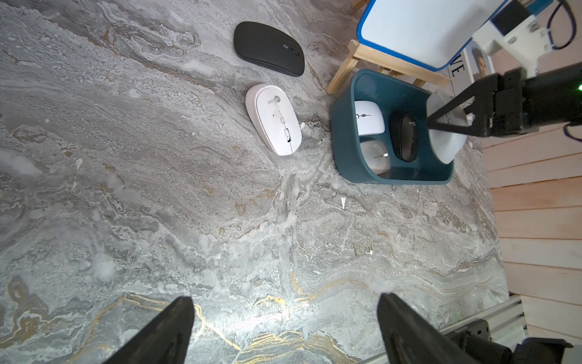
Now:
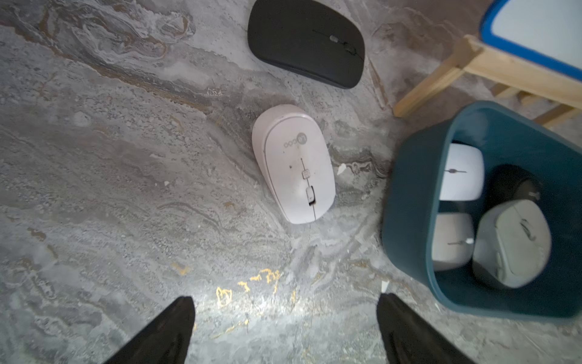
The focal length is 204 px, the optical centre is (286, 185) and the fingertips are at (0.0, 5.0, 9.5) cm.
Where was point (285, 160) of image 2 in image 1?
[269, 111]
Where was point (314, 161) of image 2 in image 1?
[286, 113]
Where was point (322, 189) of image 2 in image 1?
[293, 131]
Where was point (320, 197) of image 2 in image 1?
[293, 137]
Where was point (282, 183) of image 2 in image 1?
[269, 126]
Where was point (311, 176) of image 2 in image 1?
[286, 122]
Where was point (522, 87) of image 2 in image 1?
[384, 65]
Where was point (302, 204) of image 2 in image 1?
[283, 141]
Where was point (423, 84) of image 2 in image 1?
[339, 72]
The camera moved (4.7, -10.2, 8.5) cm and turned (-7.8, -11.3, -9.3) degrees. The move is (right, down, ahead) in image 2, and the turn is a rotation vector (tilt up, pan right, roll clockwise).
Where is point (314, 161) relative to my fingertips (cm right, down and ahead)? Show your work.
Match in image 1: (286, 113)
Lens distortion: small, but non-square pixels can throw off triangulation
Depth ≈ 16.5 cm
Right of the camera = (x - centre x) × depth / focal length = (314 - 286) × 16.5 / 204 = 2.3 cm
Down from the camera = (y - centre y) × depth / focal length = (161 - 185) × 16.5 / 204 = -1.9 cm
From the fingertips = (right, down, depth) - fingertips = (2.3, -1.9, 16.5) - (0.0, 5.0, 9.5) = (2.3, -6.9, 7.0) cm
Would closing now pinch that exact spot? no
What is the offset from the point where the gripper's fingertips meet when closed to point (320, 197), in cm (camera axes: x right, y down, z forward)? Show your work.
Match in image 1: (293, 137)
Lens distortion: small
Corrected for the turn = (293, 137) rotated by (7.8, 11.3, 9.3) degrees = (346, 110)
Parallax in y = 110 - 197 = -87 px
Pixels from centre = 110 - 185 = -75 px
Depth = (focal length × move down - pixels from centre × move ahead) / parallax = (204 × (-10.2) - (-75) × 8.5) / (-87) = (-2080.8 - (-637.5)) / (-87) = -1443.3 / (-87) = 16.6 cm
Right of the camera = (x - centre x) × depth / focal length = (320 - 286) × 16.6 / 204 = 2.8 cm
Down from the camera = (y - centre y) × depth / focal length = (197 - 185) × 16.6 / 204 = 1.0 cm
From the fingertips = (right, down, depth) - fingertips = (2.8, 1.0, 16.6) - (0.0, 5.0, 9.5) = (2.8, -4.0, 7.1) cm
Would closing now pinch that exact spot? no
